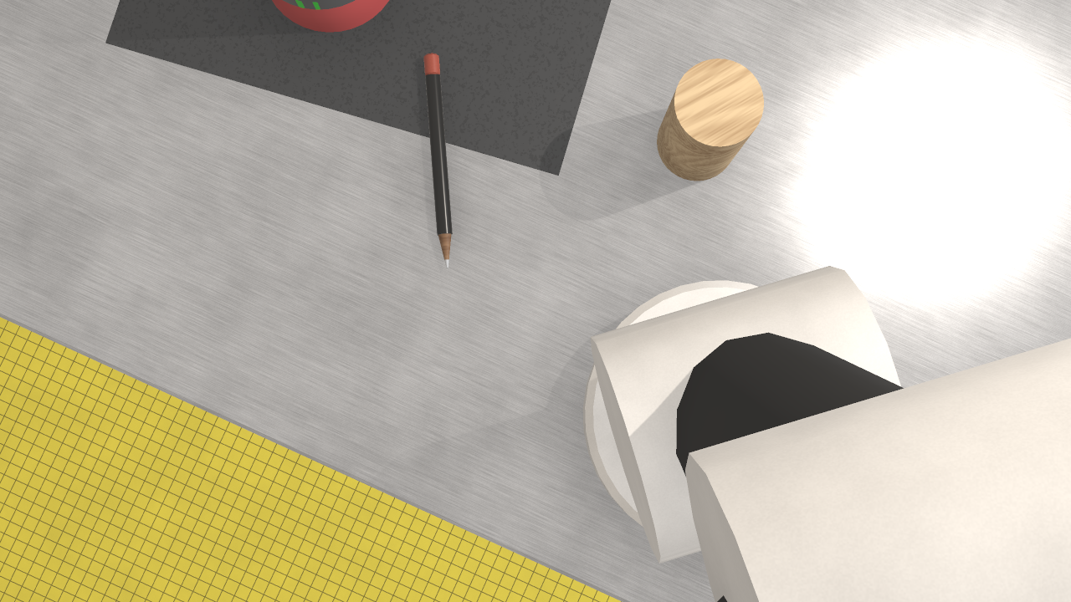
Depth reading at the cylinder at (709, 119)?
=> The depth is 64.6 centimetres.
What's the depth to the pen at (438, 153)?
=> 72.5 centimetres.
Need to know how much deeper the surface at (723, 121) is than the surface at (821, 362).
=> Around 16.3 centimetres deeper.
